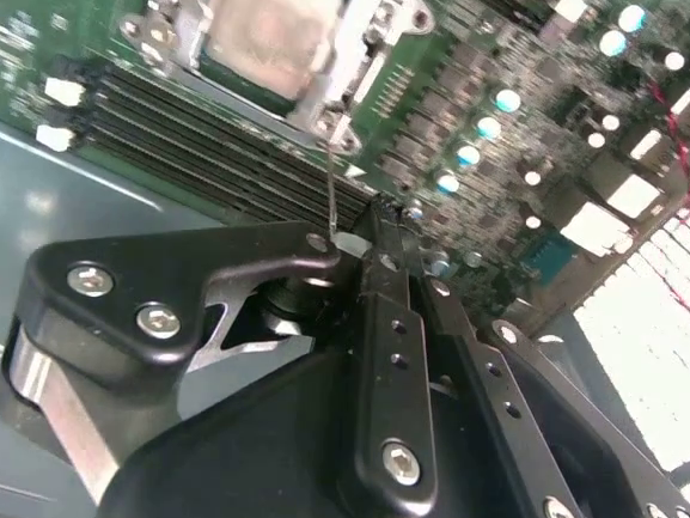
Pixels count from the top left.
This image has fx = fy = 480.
### The cpu located at column 270, row 25 is how far from the camera? In cm, please.
Roughly 17.1 cm from the viewpoint.

### The point at column 52, row 387 is how far from the camera? In cm, please.
Roughly 7.0 cm from the viewpoint.

### The point at column 480, row 385 is how far from the camera? In cm, please.
Roughly 8.4 cm from the viewpoint.

### The point at column 108, row 43 is how far from the camera? In cm, please.
Roughly 18.3 cm from the viewpoint.

